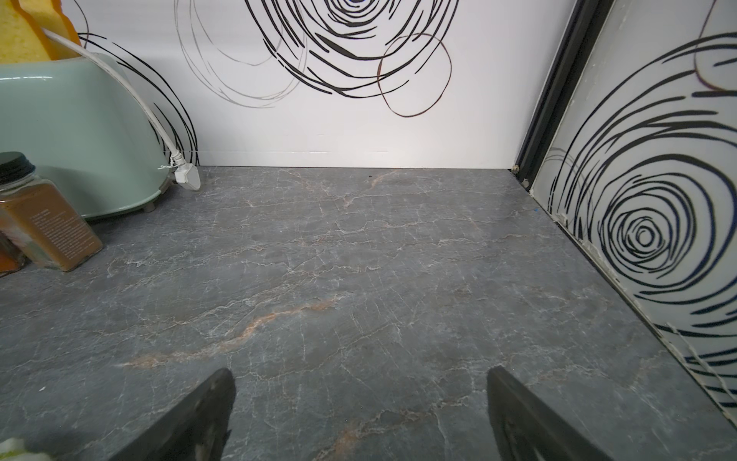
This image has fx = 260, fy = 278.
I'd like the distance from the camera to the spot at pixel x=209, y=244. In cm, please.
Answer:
From the viewpoint of this photo, the spot at pixel x=209, y=244 is 30.3 centimeters away.
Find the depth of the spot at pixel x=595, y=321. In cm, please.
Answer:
The estimated depth of the spot at pixel x=595, y=321 from the camera is 22.9 centimeters.
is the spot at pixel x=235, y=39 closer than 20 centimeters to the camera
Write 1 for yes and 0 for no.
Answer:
0
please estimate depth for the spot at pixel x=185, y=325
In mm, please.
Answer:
The distance from the camera to the spot at pixel x=185, y=325 is 224 millimeters.
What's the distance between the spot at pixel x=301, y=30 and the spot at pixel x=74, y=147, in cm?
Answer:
The straight-line distance between the spot at pixel x=301, y=30 and the spot at pixel x=74, y=147 is 32.3 centimeters.
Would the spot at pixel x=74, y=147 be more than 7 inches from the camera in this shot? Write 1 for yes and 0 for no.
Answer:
1
